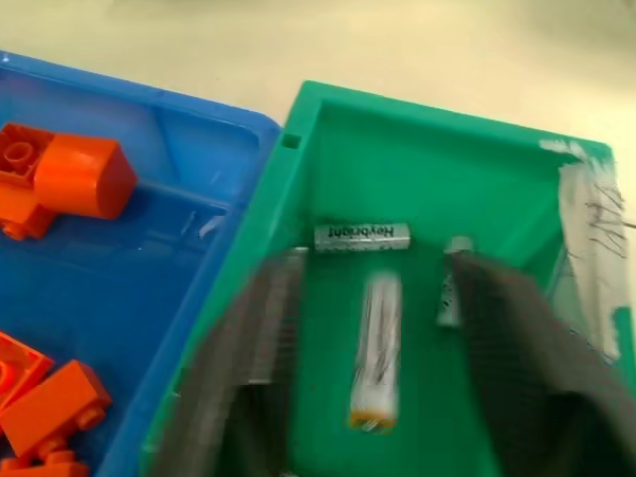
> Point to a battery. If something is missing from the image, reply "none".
(374, 349)
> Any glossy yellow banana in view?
no
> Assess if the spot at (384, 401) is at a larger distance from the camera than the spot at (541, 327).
yes
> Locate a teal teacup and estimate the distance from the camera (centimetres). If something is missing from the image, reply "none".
none
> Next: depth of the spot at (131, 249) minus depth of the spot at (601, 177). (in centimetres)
6
